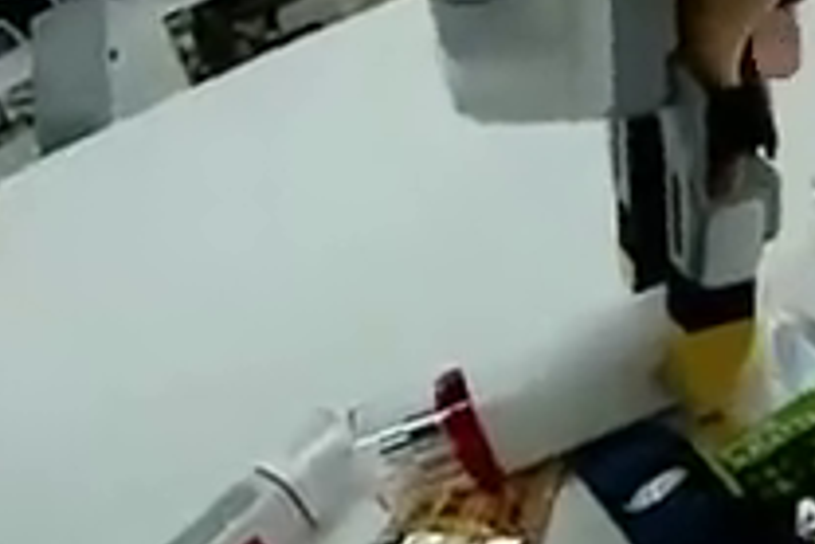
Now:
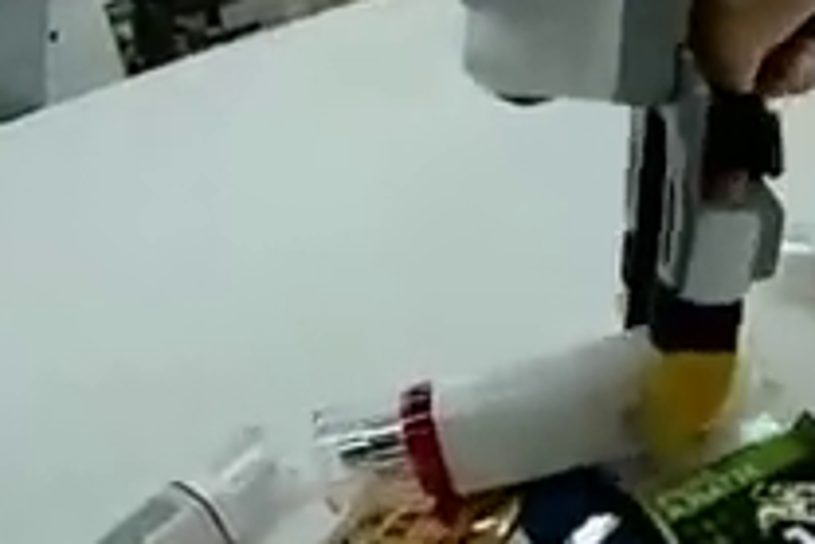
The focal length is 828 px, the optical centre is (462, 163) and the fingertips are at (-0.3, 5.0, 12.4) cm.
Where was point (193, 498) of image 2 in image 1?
[274, 483]
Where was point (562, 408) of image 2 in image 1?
[596, 381]
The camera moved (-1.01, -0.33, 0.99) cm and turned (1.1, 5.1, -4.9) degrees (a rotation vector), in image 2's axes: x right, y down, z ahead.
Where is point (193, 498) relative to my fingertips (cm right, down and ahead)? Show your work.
In image 1: (274, 483)
Lens distortion: too large to triangulate
Depth ≈ 28.0 cm
Right of the camera ≈ -10.0 cm
Down from the camera ≈ 12.6 cm
Offset = (right, down, depth) − fingertips = (-10.0, 12.6, 28.0) − (-0.3, 5.0, 12.4) = (-9.7, 7.6, 15.6) cm
Between the fingers? no
